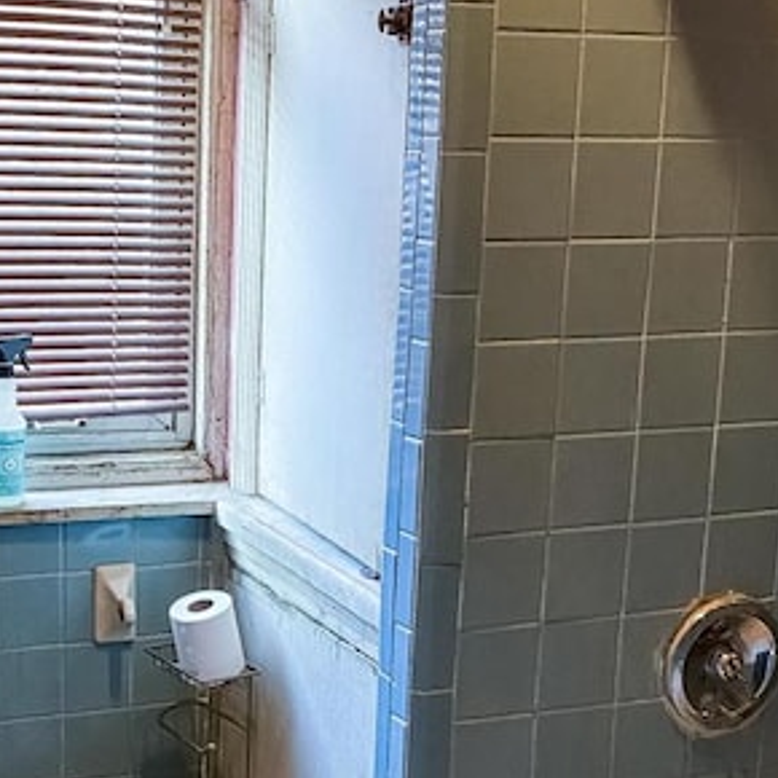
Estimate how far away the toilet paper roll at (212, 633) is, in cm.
230.5
